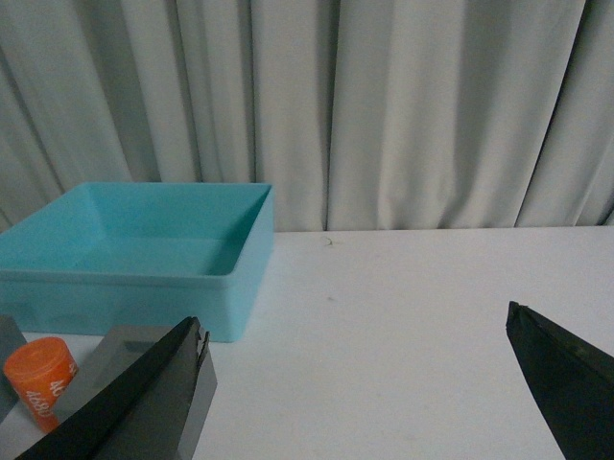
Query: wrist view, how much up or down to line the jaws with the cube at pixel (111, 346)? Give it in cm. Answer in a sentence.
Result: I'd say 19 centimetres down.
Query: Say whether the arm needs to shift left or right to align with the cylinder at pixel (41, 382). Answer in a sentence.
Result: For the cylinder at pixel (41, 382), it's left.
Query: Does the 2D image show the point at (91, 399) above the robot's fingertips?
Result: No.
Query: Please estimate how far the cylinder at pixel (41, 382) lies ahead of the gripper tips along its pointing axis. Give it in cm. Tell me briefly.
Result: About 14 centimetres, forward only.
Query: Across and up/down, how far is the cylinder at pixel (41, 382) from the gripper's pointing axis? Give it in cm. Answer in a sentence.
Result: Go 23 centimetres left and 20 centimetres down.
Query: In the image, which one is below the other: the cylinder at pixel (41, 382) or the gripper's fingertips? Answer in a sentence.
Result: The cylinder at pixel (41, 382) appears below the gripper's fingertips in the image.
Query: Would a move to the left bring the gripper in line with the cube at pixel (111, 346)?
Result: yes
